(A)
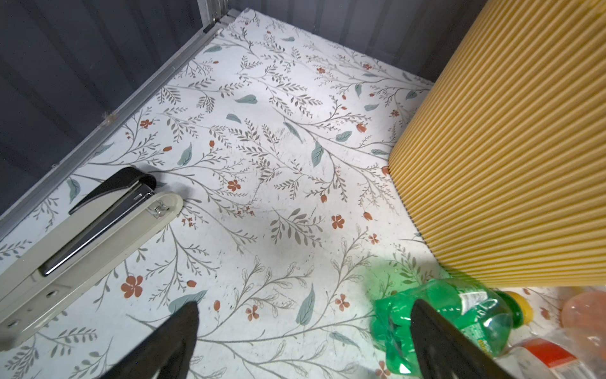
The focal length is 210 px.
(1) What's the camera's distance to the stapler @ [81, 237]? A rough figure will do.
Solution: 7 in.
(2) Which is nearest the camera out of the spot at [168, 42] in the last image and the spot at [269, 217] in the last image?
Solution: The spot at [269, 217] in the last image is nearer.
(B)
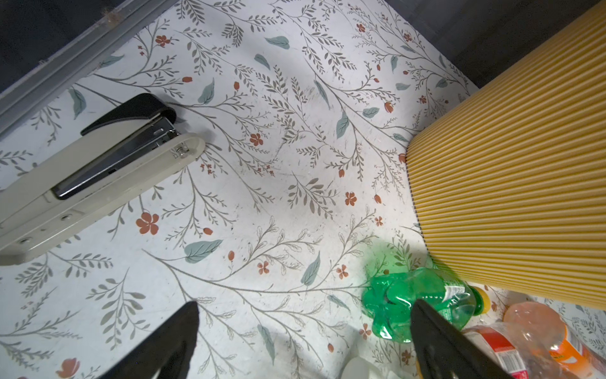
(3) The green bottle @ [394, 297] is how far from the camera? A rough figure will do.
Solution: I'd say 8 in.
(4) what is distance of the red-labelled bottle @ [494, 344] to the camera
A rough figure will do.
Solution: The camera is 8 in from the red-labelled bottle @ [494, 344].
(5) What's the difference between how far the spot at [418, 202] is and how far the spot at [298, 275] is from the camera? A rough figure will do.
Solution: Estimated 2 in.
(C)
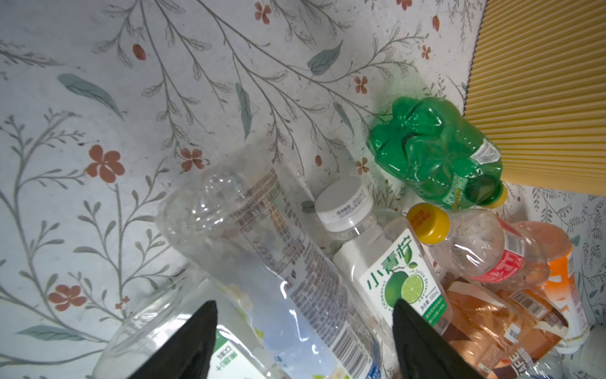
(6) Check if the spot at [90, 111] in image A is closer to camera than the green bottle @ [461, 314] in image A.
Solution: no
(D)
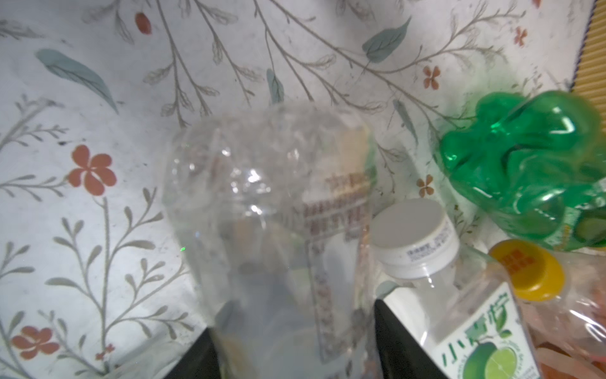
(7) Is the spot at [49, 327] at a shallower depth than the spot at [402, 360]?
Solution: no
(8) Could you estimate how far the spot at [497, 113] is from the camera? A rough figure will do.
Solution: Roughly 4 in from the viewpoint.
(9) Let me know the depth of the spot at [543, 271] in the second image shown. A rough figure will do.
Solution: Somewhere near 7 in.
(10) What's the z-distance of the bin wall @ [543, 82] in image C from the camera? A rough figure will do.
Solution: That's 6 in.
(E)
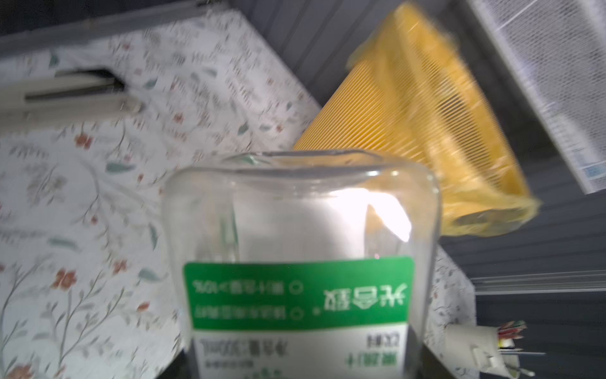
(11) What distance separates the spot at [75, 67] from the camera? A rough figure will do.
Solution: The camera is 12 in from the spot at [75, 67].
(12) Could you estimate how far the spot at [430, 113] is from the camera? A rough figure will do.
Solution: 7 in, roughly.
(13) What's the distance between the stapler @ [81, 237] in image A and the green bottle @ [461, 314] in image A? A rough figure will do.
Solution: 13 in
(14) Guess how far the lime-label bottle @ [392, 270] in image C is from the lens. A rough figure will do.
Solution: Close to 6 in.
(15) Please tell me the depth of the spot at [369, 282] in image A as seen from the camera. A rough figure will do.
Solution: Looks like 9 in.
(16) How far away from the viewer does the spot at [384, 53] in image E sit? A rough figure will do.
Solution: Depth: 9 in.
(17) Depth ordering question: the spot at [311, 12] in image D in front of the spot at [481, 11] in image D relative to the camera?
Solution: yes
